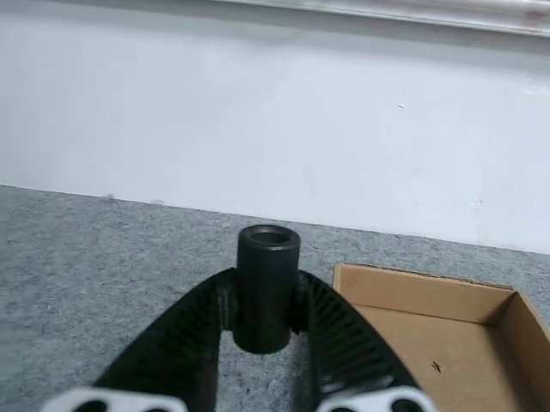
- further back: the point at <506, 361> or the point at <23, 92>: point at <23, 92>
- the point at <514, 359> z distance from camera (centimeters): 30.2
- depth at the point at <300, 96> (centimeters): 42.2
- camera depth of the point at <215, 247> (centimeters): 41.2
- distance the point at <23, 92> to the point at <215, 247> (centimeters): 28.6
